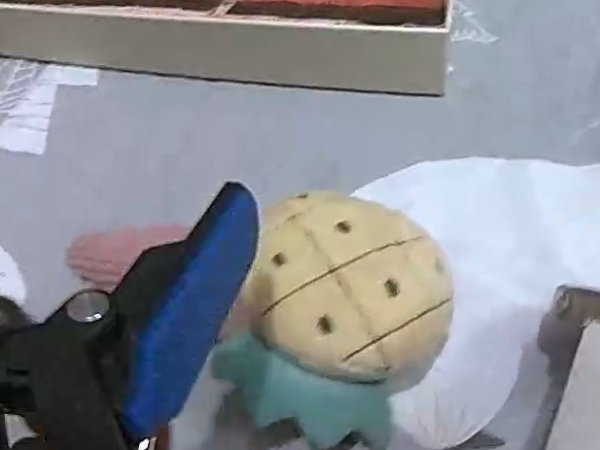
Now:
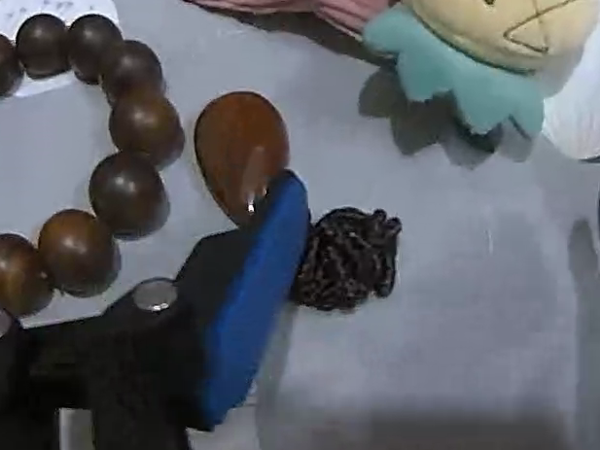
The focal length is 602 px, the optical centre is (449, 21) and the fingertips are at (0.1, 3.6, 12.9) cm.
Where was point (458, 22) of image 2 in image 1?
[298, 349]
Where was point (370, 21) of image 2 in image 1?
[217, 348]
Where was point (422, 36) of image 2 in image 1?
[265, 361]
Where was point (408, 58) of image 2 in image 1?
[251, 388]
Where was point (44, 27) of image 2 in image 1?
out of view
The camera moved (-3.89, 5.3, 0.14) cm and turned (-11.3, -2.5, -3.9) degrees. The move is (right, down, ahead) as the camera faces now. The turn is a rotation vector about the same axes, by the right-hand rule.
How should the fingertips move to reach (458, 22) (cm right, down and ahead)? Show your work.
Same point in image 1: (298, 349)
Lens distortion: too large to triangulate
Depth by eye ≈ 14.6 cm
Right of the camera = (x - centre x) * depth / focal length = (458 - 449) * 14.6 / 602 = 0.2 cm
Down from the camera = (y - centre y) * depth / focal length = (22 - 21) * 14.6 / 602 = 0.0 cm
From the fingertips = (right, down, depth) - fingertips = (0.2, 0.0, 14.6) - (0.1, 3.6, 12.9) = (0.1, -3.6, 1.7) cm
Between the fingers? no
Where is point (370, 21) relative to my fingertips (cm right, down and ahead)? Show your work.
Same point in image 1: (217, 348)
Lens distortion: too large to triangulate
Depth by eye ≈ 14.5 cm
Right of the camera = (x - centre x) * depth / focal length = (370 - 449) * 14.5 / 602 = -1.9 cm
Down from the camera = (y - centre y) * depth / focal length = (21 - 21) * 14.5 / 602 = 0.0 cm
From the fingertips = (right, down, depth) - fingertips = (-1.9, 0.0, 14.5) - (0.1, 3.6, 12.9) = (-2.0, -3.6, 1.6) cm
Between the fingers? no
